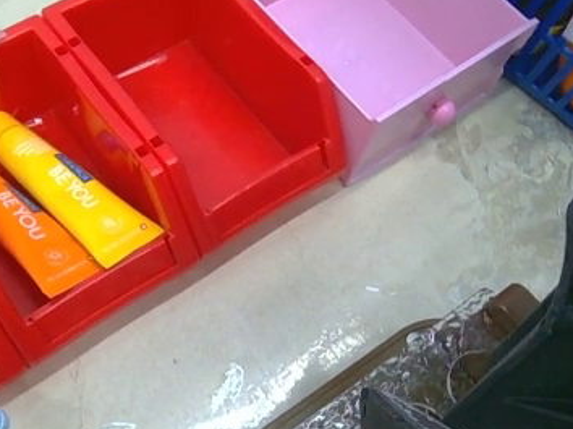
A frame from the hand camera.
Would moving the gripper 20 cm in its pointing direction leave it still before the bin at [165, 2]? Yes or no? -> yes
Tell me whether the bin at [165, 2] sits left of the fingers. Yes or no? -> yes
